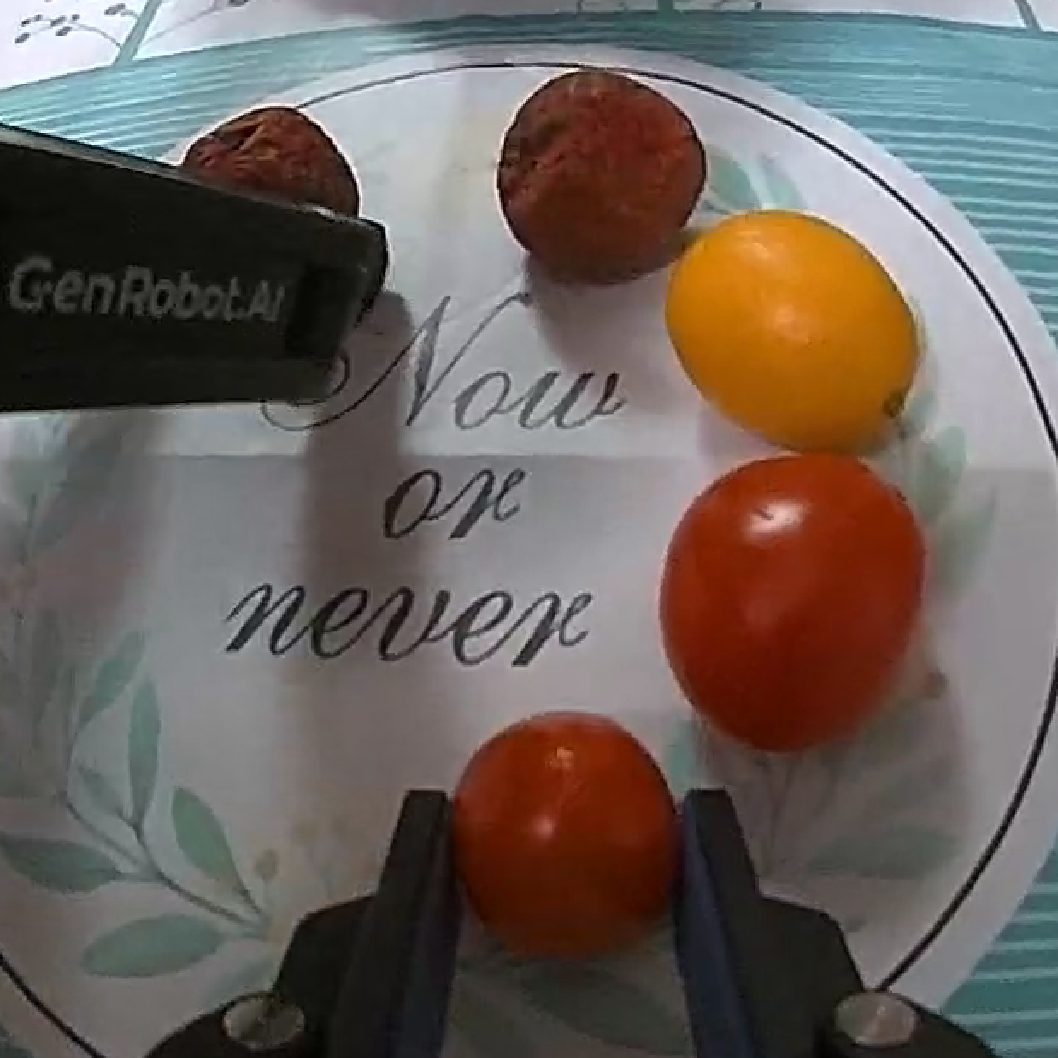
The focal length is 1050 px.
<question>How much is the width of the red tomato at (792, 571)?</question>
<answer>About 3 cm, judging by the image.</answer>
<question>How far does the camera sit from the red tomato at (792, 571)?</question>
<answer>Somewhere near 12 cm.</answer>
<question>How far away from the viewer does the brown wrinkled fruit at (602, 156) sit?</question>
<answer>About 15 cm.</answer>
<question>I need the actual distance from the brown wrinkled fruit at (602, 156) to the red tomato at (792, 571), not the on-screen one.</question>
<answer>I get 7 cm.</answer>
